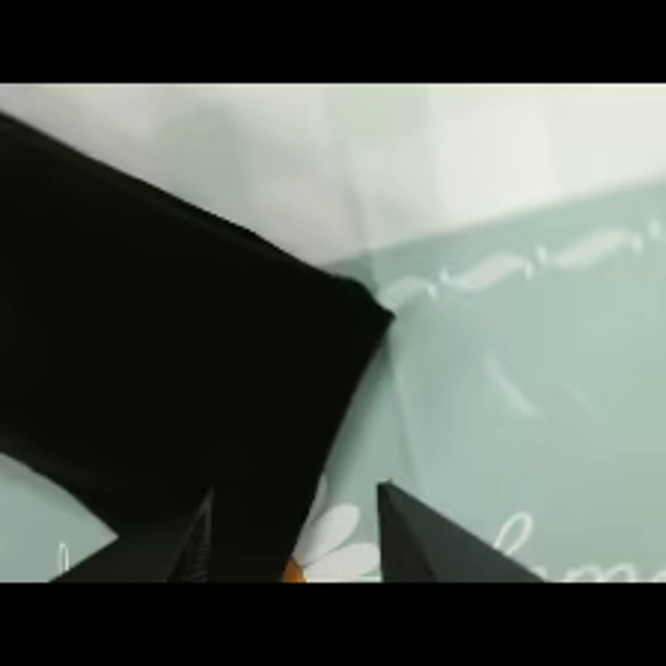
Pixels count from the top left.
In this picture, how far from the camera is the spot at x=19, y=435?
(A) 70.0 cm
(B) 34.3 cm
B
In this picture, how far from the camera is the spot at x=364, y=489?
(A) 48.3 cm
(B) 29.5 cm
B
In this picture, how far from the camera is the spot at x=542, y=492?
(A) 25.8 cm
(B) 48.8 cm
A
In this picture, how far from the camera is the spot at x=212, y=483?
(A) 31.6 cm
(B) 57.7 cm
(C) 105.4 cm
A
In this picture, how far from the camera is the spot at x=233, y=227?
(A) 20.4 cm
(B) 30.6 cm
B
In this picture, how far from the camera is the spot at x=319, y=515?
(A) 20.0 cm
(B) 30.9 cm
(C) 47.8 cm
(D) 13.0 cm
B
